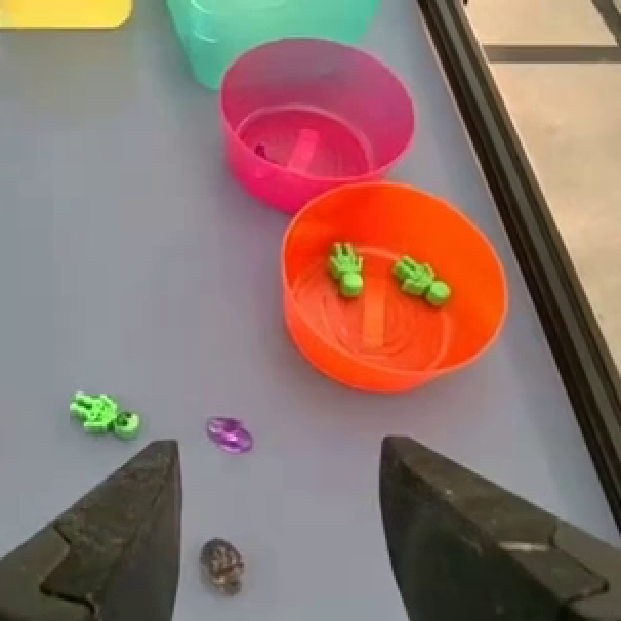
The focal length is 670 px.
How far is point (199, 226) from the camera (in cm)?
39.7
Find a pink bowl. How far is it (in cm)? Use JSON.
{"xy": [314, 99], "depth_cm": 43.9}
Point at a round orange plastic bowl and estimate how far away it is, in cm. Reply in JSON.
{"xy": [378, 339], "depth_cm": 36.9}
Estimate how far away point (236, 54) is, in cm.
42.3
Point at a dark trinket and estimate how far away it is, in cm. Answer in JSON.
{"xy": [220, 556], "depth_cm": 29.8}
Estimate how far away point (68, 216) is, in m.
0.391
